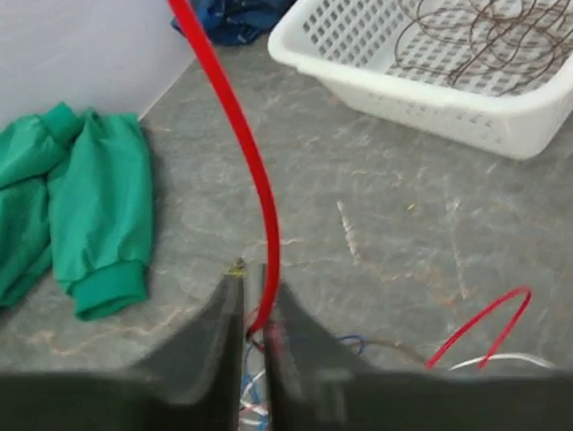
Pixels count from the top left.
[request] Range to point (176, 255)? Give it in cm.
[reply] around 51.9 centimetres
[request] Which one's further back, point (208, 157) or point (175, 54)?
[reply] point (175, 54)
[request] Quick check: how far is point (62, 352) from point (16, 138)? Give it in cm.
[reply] around 26.2 centimetres
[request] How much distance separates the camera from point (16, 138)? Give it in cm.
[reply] around 60.2 centimetres
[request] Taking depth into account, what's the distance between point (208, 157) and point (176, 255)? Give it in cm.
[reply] around 12.4 centimetres
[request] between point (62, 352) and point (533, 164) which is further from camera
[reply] point (62, 352)
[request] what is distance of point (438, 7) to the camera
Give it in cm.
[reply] around 53.9 centimetres
